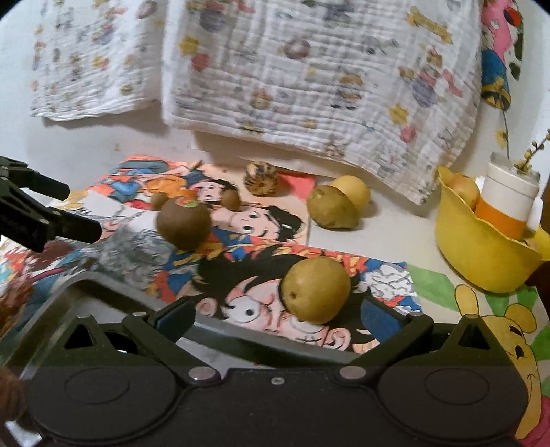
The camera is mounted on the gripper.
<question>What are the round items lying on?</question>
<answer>A colourful cartoon-print cloth</answer>
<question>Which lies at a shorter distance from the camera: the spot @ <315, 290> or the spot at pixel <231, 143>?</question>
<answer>spot @ <315, 290></answer>
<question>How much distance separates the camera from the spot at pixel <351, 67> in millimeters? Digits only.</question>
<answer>281</answer>
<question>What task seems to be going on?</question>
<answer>A gripper seems to be picking up round, fruit-like items and sorting them into a container.</answer>
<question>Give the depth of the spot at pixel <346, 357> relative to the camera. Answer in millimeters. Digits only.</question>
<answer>173</answer>
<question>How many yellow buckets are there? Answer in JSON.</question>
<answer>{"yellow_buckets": 1}</answer>
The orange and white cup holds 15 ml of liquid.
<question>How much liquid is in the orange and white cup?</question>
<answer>15 ml</answer>
